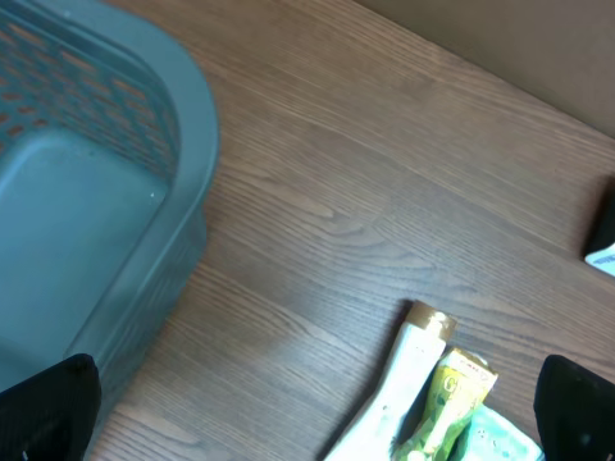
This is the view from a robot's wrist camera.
What's the fingertip-to-target distance if the target is the teal packet at (492, 441) in centimeters? Reply in plain English. Measured from the fingertips, the teal packet at (492, 441) is 42.1 centimetres away.
So how far away from us is the basket at (71, 83) in this picture in centimeters? Reply in plain English. The distance from the camera to the basket at (71, 83) comes out to 29.3 centimetres.
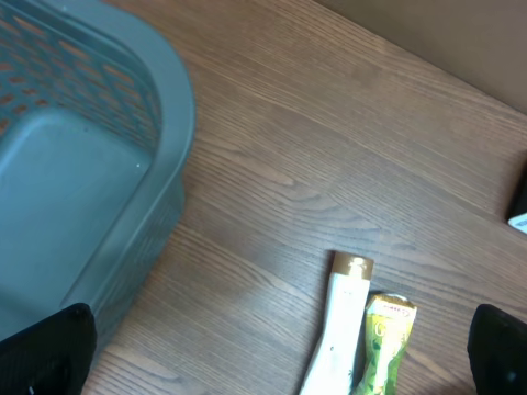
What's the fingertip-to-target distance if the target is the pale green packet at (390, 312) in centimeters? Reply in plain English. Measured from the fingertips, the pale green packet at (390, 312) is 36.4 centimetres away.
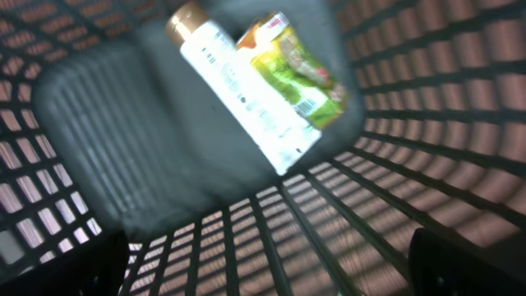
What's the fingertip-to-target distance if the target is the basket at (417, 165) in centimeters? Reply in plain English. Measured from the fingertips, the basket at (417, 165) is 19.8 centimetres away.
